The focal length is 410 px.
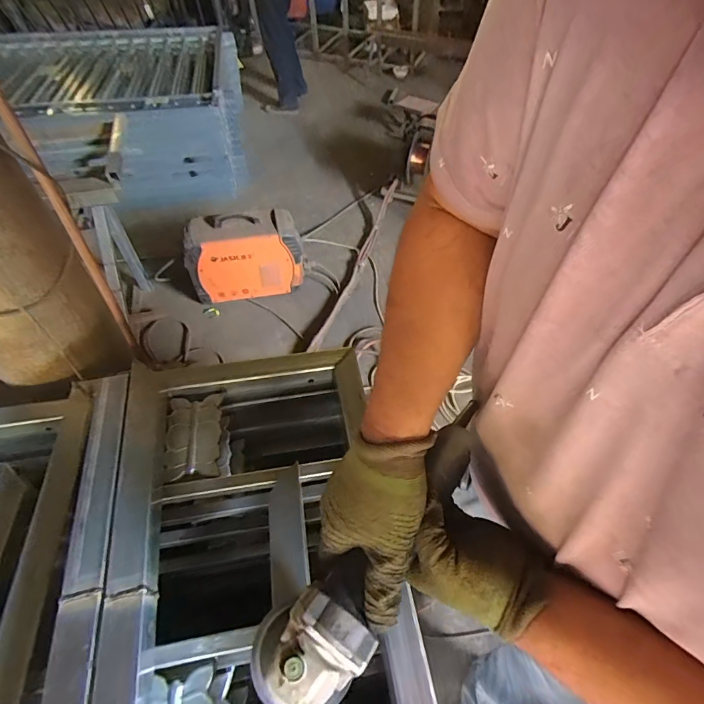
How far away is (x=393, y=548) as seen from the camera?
1.037ft

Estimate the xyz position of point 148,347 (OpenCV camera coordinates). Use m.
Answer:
(-0.769, -0.016, 1.533)

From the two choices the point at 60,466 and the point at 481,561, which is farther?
the point at 60,466

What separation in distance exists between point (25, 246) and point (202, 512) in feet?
1.440

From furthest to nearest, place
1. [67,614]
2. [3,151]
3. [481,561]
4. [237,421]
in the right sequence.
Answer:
[237,421]
[3,151]
[67,614]
[481,561]

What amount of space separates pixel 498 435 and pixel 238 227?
1.461 metres

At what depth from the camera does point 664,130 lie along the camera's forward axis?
0.554 ft

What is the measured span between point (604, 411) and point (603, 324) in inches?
2.19

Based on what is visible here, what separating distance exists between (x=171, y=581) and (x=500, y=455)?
0.625 meters

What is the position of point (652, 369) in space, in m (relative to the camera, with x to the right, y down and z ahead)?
(0.152, 0.009, 0.205)

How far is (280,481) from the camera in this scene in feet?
1.812

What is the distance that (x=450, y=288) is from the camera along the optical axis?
349mm

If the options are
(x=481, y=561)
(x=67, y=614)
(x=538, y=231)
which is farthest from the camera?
(x=67, y=614)

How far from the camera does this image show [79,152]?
117.8cm

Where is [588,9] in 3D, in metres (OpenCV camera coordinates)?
(0.105, -0.153, 0.181)

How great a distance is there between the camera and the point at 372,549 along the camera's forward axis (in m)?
0.321

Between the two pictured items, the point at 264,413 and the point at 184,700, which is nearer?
the point at 184,700

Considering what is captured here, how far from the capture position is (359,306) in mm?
1793

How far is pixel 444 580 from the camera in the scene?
32.6cm

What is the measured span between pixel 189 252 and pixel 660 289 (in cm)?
158.1

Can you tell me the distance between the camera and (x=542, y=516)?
12.82 inches

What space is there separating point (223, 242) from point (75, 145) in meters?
0.516

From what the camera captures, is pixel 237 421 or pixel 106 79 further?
pixel 106 79
